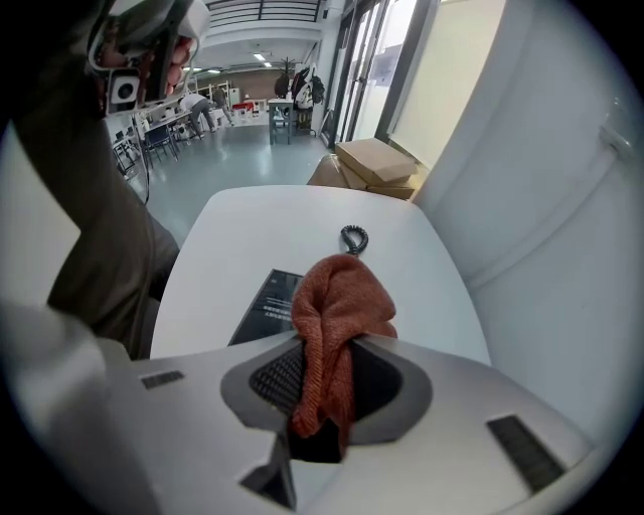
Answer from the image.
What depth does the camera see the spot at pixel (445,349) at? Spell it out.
seven inches

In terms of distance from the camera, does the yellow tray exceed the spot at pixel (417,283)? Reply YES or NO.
not visible

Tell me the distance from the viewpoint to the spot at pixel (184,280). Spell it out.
eight inches

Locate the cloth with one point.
(339,301)

